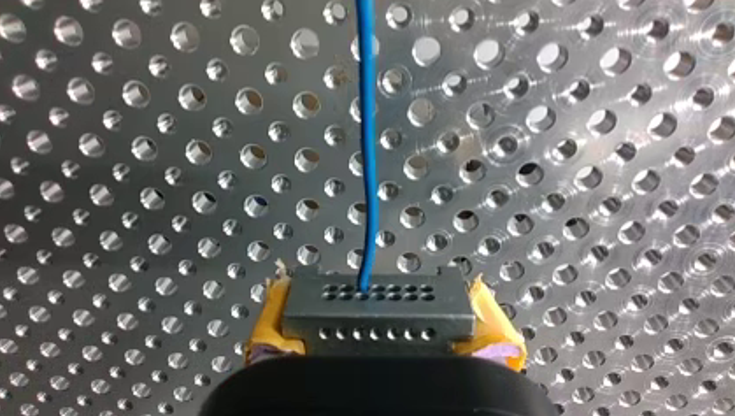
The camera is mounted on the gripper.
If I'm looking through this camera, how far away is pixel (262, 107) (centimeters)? 18.7 cm.
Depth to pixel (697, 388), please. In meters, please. 0.224 m.
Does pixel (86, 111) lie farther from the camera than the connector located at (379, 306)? Yes.
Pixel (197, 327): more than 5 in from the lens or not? Yes.
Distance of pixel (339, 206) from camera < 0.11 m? No.
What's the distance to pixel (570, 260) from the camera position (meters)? 0.203 m.
